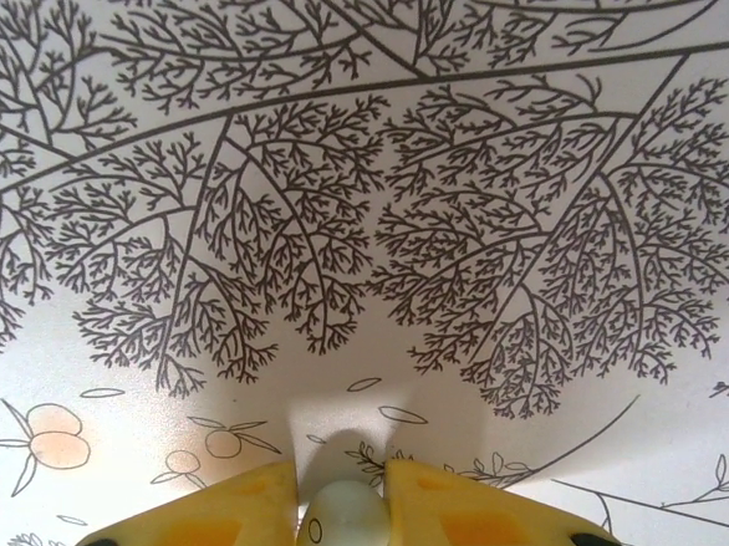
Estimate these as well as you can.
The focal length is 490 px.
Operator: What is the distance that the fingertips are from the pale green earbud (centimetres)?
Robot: ~1.2 cm
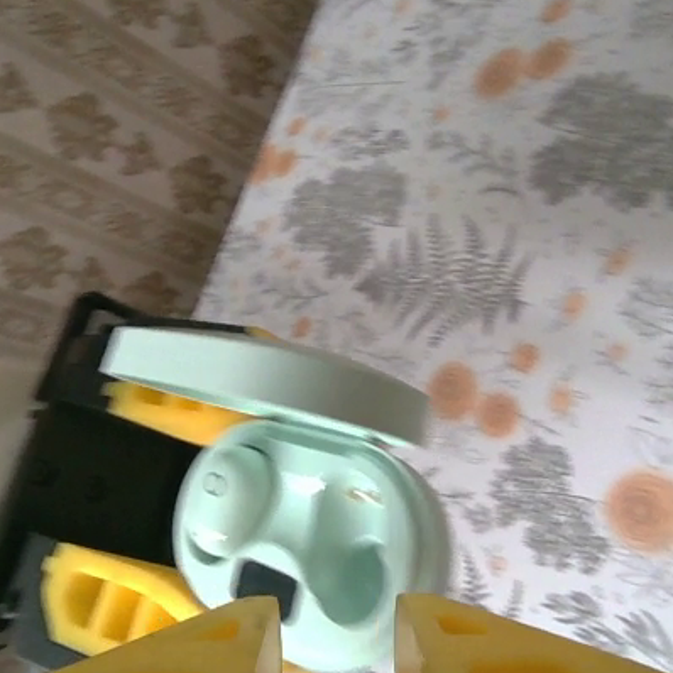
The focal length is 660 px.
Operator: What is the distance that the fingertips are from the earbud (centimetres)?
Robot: ~3.8 cm
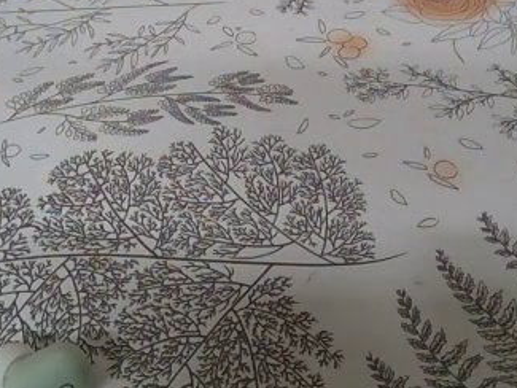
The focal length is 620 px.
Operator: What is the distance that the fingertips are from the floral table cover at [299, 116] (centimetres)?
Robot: ~13.4 cm
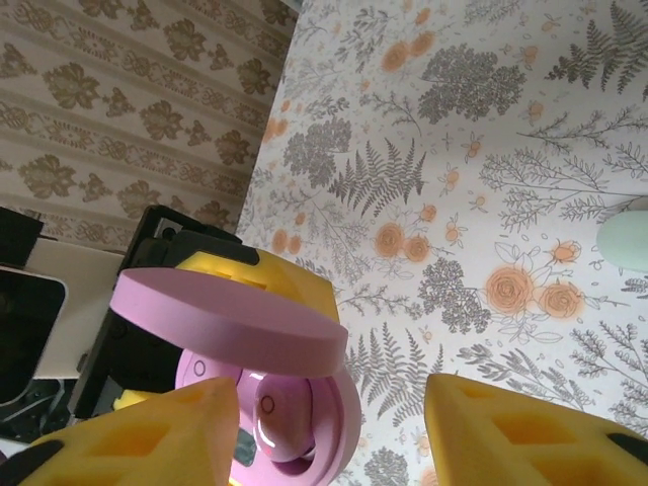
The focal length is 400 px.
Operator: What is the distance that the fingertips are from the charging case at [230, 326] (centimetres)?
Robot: ~3.5 cm
